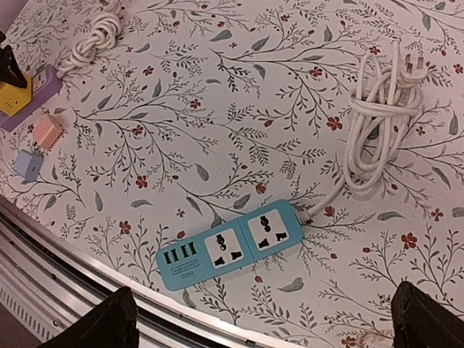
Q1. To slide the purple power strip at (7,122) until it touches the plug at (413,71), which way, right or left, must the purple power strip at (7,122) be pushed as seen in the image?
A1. right

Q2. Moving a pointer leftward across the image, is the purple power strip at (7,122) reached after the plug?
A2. yes

